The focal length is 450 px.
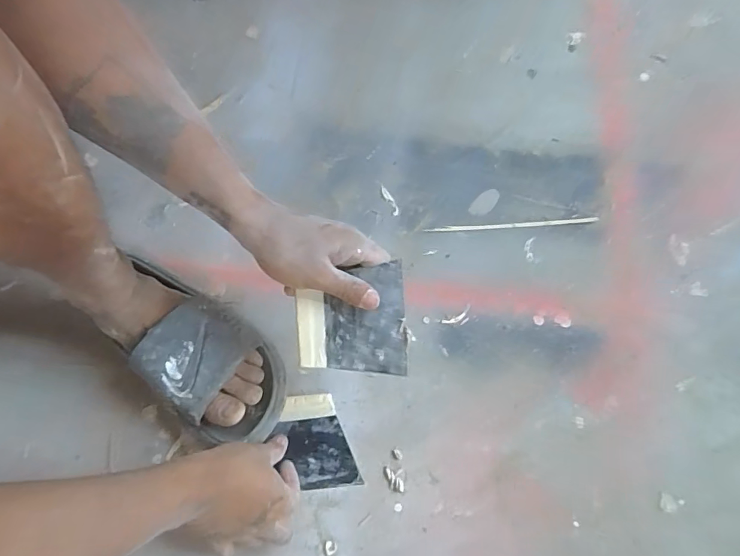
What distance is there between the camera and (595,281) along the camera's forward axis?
566 mm

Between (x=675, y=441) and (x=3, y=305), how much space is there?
31.50 inches

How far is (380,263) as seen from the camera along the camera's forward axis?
41.7 cm

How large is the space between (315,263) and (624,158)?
1.551 feet

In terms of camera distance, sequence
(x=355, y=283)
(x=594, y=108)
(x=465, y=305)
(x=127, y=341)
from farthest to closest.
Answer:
(x=594, y=108) → (x=465, y=305) → (x=127, y=341) → (x=355, y=283)

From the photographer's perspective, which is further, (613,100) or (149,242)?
(613,100)

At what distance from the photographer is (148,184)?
1.791 feet

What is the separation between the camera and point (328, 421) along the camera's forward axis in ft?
1.678

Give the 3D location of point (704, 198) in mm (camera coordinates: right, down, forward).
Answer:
(443, -106, 599)

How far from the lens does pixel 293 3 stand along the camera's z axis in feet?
2.150

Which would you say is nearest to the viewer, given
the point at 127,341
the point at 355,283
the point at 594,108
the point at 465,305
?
the point at 355,283

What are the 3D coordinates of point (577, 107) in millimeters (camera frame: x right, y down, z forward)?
(288, -237, 629)

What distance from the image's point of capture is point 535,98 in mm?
634

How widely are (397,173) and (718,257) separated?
42.3cm

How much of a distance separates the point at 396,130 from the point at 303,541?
0.503 m

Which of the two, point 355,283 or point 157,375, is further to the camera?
point 157,375

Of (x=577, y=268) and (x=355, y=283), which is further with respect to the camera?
(x=577, y=268)

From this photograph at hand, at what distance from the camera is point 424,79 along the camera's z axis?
2.035ft

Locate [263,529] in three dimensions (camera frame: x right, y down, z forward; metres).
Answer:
(-0.099, 0.234, 0.421)

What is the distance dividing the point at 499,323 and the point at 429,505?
0.729 ft

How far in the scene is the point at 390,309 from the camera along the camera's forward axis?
42.1 cm

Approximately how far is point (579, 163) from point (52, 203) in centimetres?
58.9

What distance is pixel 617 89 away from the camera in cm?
63.9
